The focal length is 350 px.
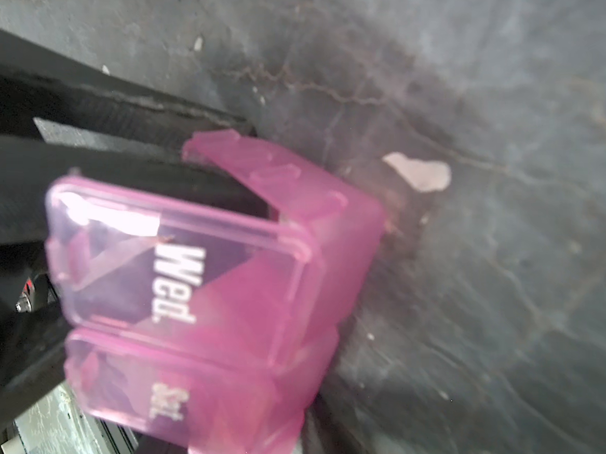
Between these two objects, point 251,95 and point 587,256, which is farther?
point 251,95

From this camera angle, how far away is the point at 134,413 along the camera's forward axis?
7.1 cm

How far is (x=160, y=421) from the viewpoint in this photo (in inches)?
2.78

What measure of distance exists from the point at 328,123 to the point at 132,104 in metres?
0.045

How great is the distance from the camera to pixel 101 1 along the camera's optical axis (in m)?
0.108

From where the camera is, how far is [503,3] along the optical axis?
5.5 cm

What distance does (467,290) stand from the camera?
0.224 feet

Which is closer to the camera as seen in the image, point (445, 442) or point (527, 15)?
point (527, 15)

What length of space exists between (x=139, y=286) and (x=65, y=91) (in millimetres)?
47

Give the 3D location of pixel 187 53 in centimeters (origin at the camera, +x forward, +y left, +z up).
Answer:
(9.2, 3.3, 4.6)

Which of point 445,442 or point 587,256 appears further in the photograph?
point 445,442

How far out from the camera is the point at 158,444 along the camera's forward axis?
7.1 centimetres

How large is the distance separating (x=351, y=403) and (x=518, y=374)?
3.8 centimetres

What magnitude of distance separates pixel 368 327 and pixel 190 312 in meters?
0.041

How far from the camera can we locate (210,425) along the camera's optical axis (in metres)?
0.071

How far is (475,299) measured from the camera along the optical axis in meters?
0.068

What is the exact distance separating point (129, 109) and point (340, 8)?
0.050m

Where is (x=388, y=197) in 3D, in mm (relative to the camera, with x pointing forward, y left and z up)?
(72, -16, 6)

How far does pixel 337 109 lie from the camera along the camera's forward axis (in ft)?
0.238

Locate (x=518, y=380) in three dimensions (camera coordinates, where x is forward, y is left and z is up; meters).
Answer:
(0.068, -0.036, -0.024)
